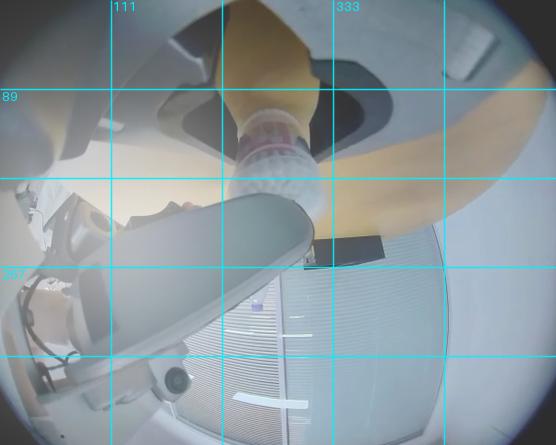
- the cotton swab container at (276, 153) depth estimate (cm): 7.0
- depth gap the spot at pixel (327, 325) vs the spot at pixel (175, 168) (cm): 48.8
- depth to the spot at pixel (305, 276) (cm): 75.4
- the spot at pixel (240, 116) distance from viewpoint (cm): 9.7
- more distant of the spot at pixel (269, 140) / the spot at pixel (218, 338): spot at pixel (218, 338)
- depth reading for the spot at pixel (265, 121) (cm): 8.5
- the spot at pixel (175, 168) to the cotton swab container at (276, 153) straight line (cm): 13.4
